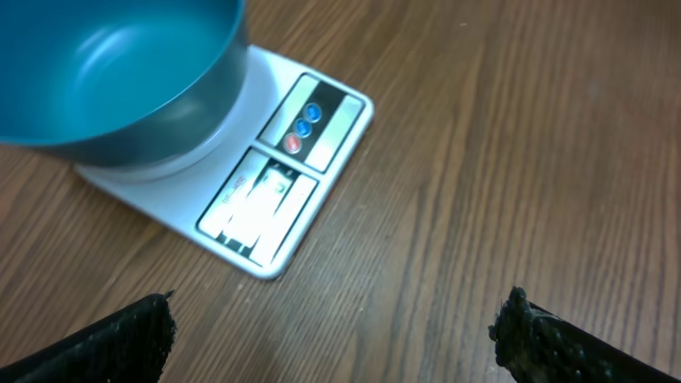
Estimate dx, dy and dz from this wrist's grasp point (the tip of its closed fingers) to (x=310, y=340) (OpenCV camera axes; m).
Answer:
(-0.018, 0.058, 0.118)

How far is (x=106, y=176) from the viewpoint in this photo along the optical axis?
0.23 m

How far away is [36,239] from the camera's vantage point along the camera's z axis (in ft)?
0.80

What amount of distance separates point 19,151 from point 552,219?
16.10 inches

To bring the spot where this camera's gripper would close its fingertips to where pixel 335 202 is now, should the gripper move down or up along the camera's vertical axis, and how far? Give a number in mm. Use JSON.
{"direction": "up", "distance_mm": 27}

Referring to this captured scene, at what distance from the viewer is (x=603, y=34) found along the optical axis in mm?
299

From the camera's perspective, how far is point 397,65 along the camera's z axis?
0.29m

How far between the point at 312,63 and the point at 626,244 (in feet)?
0.89

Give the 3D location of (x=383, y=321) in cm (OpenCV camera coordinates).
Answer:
(2.6, 8.1, 21.6)

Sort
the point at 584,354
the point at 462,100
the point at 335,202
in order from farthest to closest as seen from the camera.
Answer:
the point at 462,100
the point at 335,202
the point at 584,354

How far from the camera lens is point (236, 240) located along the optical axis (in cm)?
22.0

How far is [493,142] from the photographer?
0.26 meters

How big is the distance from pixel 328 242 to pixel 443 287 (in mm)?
81

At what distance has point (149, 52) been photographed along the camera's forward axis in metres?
0.26

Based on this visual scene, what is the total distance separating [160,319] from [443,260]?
181 millimetres

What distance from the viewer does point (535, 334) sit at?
0.08 metres

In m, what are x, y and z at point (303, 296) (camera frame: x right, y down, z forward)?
(-0.024, 0.067, 0.223)

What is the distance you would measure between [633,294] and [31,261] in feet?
1.32

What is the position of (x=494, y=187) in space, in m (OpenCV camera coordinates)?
(0.110, -0.004, 0.248)

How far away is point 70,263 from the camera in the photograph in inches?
9.33

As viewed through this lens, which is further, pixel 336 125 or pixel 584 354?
pixel 336 125

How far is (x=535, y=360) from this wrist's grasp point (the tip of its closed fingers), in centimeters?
5.0

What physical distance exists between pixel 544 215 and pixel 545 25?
18.3 centimetres

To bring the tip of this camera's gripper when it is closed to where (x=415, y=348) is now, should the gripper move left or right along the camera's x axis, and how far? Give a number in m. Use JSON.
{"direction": "right", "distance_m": 0.046}

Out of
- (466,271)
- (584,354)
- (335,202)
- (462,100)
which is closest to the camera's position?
(584,354)

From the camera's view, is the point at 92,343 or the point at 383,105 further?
the point at 383,105

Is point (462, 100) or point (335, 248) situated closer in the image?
point (335, 248)
